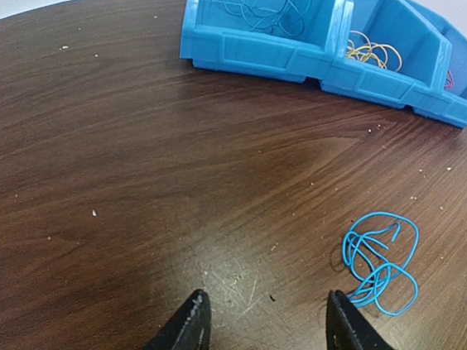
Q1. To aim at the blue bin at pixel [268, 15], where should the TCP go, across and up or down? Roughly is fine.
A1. Right: 0 inches, up: 5 inches.

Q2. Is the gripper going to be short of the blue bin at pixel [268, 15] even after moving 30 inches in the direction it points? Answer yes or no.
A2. No.

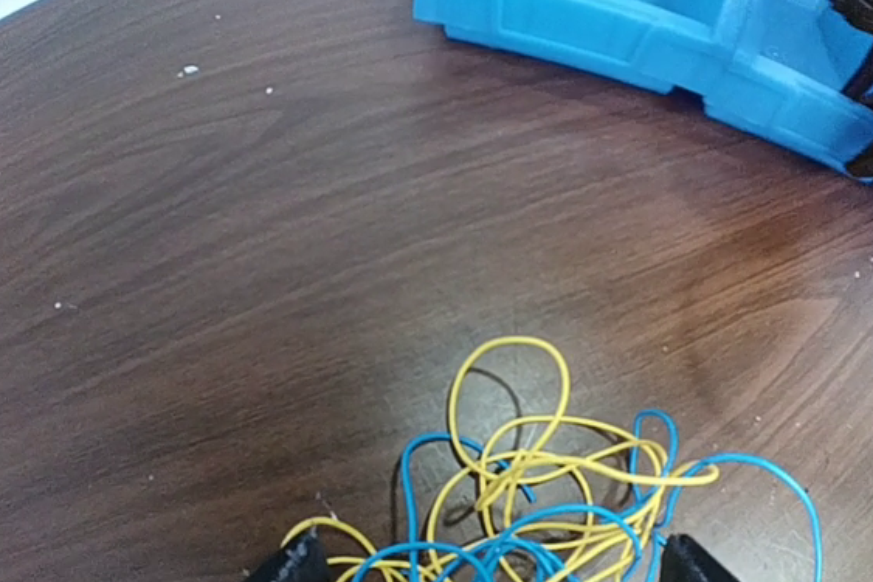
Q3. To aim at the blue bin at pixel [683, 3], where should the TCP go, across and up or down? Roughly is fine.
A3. Right: 4 inches, up: 5 inches.

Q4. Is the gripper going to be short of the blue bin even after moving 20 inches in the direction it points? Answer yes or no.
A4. No.

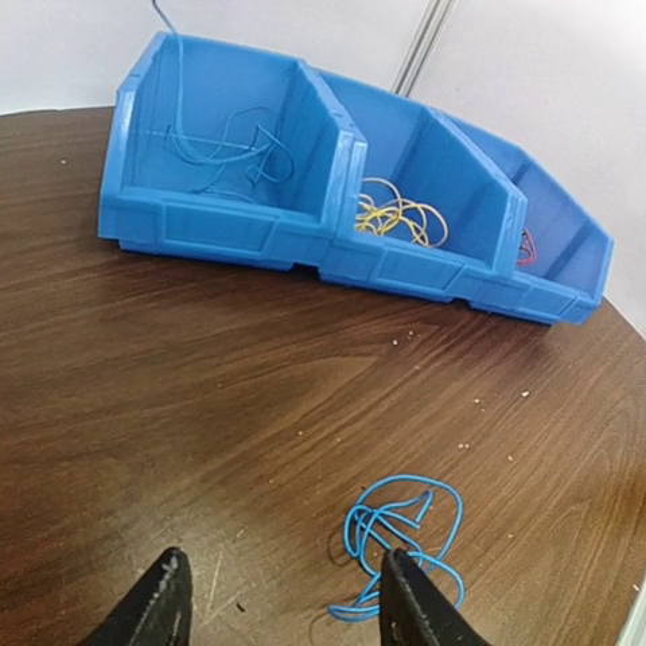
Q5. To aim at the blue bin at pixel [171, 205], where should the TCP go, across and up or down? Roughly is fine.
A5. Left: 3 inches, up: 2 inches.

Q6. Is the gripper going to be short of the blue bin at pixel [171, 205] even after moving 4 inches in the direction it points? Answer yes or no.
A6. Yes.

